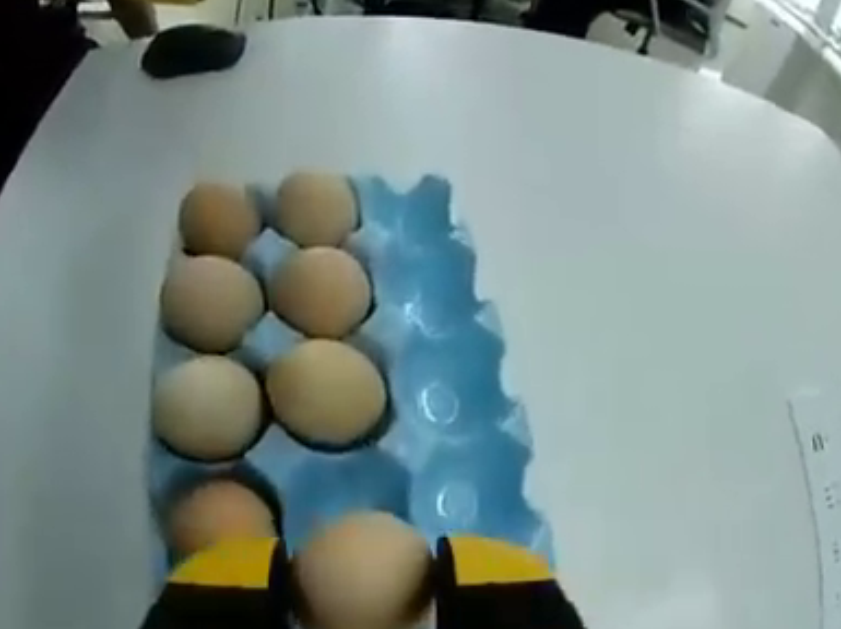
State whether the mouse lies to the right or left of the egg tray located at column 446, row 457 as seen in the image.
left
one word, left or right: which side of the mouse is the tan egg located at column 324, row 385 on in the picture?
right
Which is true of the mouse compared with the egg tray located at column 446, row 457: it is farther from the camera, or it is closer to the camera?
farther
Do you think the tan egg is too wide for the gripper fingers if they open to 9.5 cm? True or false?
False.
